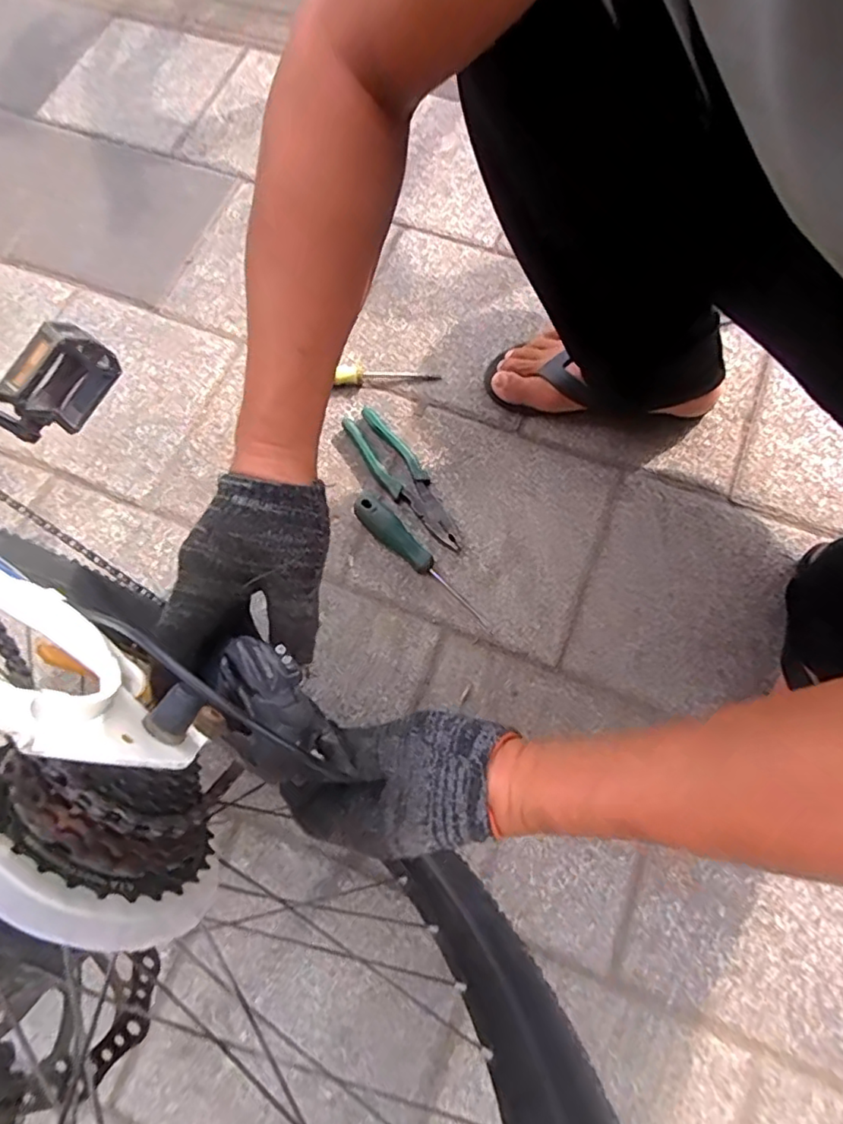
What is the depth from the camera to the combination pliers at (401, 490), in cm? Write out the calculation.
Edge pixels: (361, 409), (460, 551)
True size across the view ≈ 19.9 cm
Size in the image = √((460 − 361)² + (551 − 409)²) = 173 px
Focal length ≈ 590 px
Depth = focal length × true size / size in the image = 590 × 19.9 / 173 = 67.9 cm
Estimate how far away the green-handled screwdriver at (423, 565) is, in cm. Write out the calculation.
Edge pixels: (357, 498), (486, 628)
True size across the view ≈ 20.1 cm
Size in the image = √((486 − 357)² + (628 − 498)²) = 183 px
Depth = focal length × true size / size in the image = 590 × 20.1 / 183 = 64.8 cm
